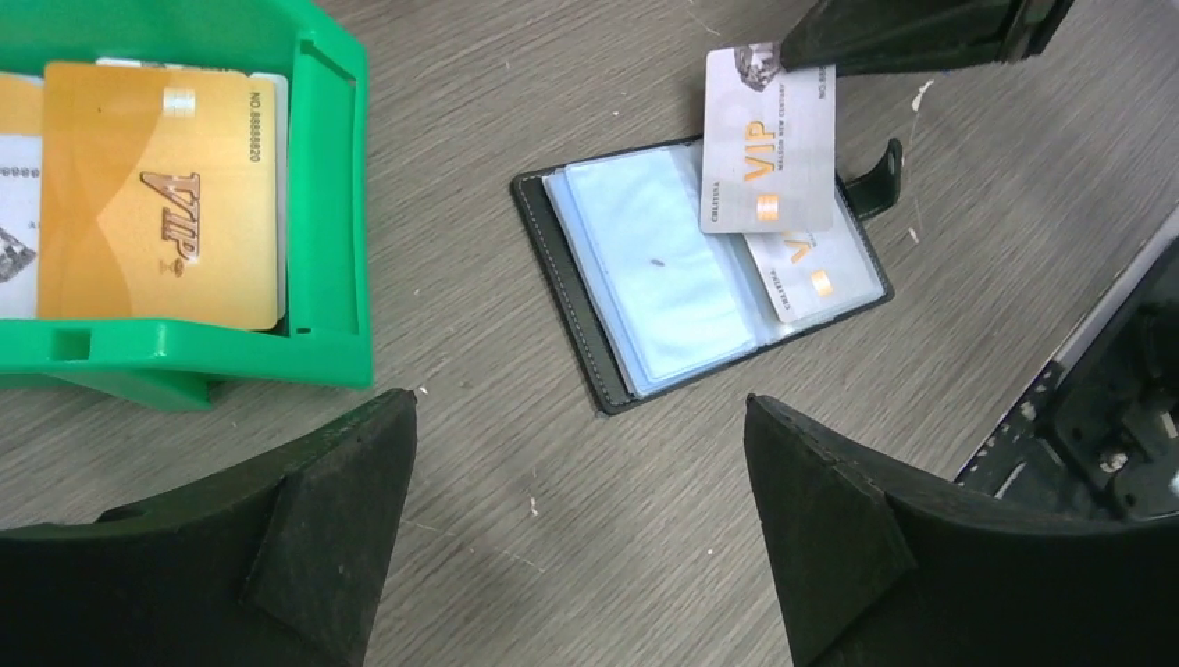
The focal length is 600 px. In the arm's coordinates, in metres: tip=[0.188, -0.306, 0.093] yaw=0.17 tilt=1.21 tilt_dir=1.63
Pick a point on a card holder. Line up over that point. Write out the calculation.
Card holder: pixel (624, 292)
Where the gripper would land: (520, 451)
Gap right in the picture: about 0.037 m
Gap up in the picture: about 0.062 m
Picture right, in the arm's axes = (cos(yaw), sin(yaw)) = (cos(0.17), sin(0.17)) = (0.986, 0.169)
Picture up, in the arm's axes = (-sin(yaw), cos(yaw)) = (-0.169, 0.986)
Move = gap right * picture right + gap up * picture up = 0.037 * (0.986, 0.169) + 0.062 * (-0.169, 0.986) = (0.026, 0.067) m
New position = tip + move = (0.188, -0.306) + (0.026, 0.067) = (0.214, -0.239) m
Distance to move = sqrt(0.026^2 + 0.067^2) = 0.072 m
Lined up before the move (within 0.02 m)? 0.072 >= 0.02, so no
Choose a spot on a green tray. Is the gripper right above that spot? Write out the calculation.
Green tray: pixel (145, 360)
Where the gripper would land: (520, 451)
Gap right in the picture: about -0.096 m
Gap up in the picture: about 0.004 m
Picture right, in the arm's axes = (cos(yaw), sin(yaw)) = (cos(0.17), sin(0.17)) = (0.986, 0.169)
Picture up, in the arm's axes = (-sin(yaw), cos(yaw)) = (-0.169, 0.986)
Move = gap right * picture right + gap up * picture up = -0.096 * (0.986, 0.169) + 0.004 * (-0.169, 0.986) = (-0.095, -0.012) m
New position = tip + move = (0.188, -0.306) + (-0.095, -0.012) = (0.093, -0.318) m
Distance to move = sqrt((-0.095)^2 + (-0.012)^2) = 0.096 m
Lined up (within 0.02 m)? 0.096 >= 0.02, so no
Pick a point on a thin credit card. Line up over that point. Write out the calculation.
Thin credit card: pixel (768, 184)
Where the gripper would land: (520, 451)
Gap right in the picture: about 0.095 m
Gap up in the picture: about 0.112 m
Picture right, in the arm's axes = (cos(yaw), sin(yaw)) = (cos(0.17), sin(0.17)) = (0.986, 0.169)
Picture up, in the arm's axes = (-sin(yaw), cos(yaw)) = (-0.169, 0.986)
Move = gap right * picture right + gap up * picture up = 0.095 * (0.986, 0.169) + 0.112 * (-0.169, 0.986) = (0.075, 0.126) m
New position = tip + move = (0.188, -0.306) + (0.075, 0.126) = (0.263, -0.180) m
Distance to move = sqrt(0.075^2 + 0.126^2) = 0.147 m
Lined up before the move (within 0.02 m)? 0.147 >= 0.02, so no
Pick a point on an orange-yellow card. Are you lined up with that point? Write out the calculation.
Orange-yellow card: pixel (157, 174)
Where the gripper would land: (520, 451)
Gap right in the picture: about -0.120 m
Gap up in the picture: about 0.072 m
Picture right, in the arm's axes = (cos(yaw), sin(yaw)) = (cos(0.17), sin(0.17)) = (0.986, 0.169)
Picture up, in the arm's axes = (-sin(yaw), cos(yaw)) = (-0.169, 0.986)
Move = gap right * picture right + gap up * picture up = -0.120 * (0.986, 0.169) + 0.072 * (-0.169, 0.986) = (-0.130, 0.051) m
New position = tip + move = (0.188, -0.306) + (-0.130, 0.051) = (0.058, -0.255) m
Distance to move = sqrt((-0.130)^2 + 0.051^2) = 0.140 m
Lined up (within 0.02 m)? 0.140 >= 0.02, so no
